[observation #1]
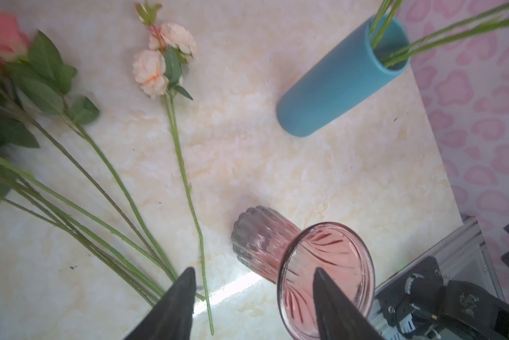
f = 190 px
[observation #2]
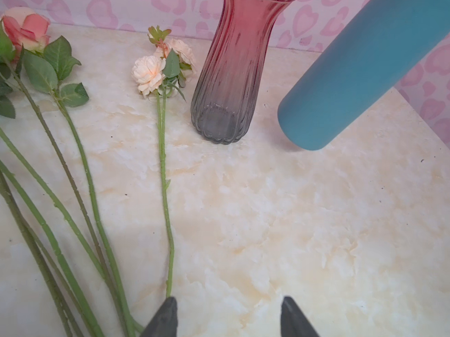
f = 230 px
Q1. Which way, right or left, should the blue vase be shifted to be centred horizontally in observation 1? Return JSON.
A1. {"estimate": "left"}

